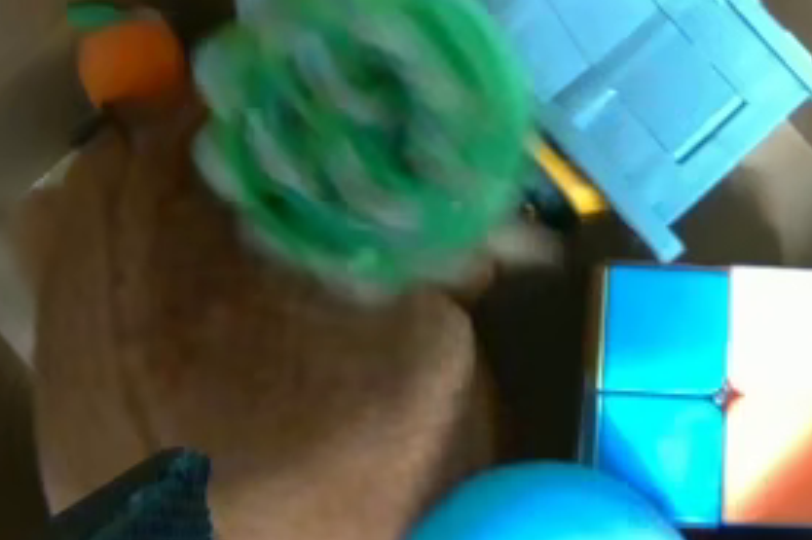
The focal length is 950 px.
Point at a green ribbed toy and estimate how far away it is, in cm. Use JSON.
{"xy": [363, 141], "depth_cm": 14.4}
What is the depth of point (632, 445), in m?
0.17
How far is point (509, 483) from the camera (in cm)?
15.6
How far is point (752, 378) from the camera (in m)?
0.18
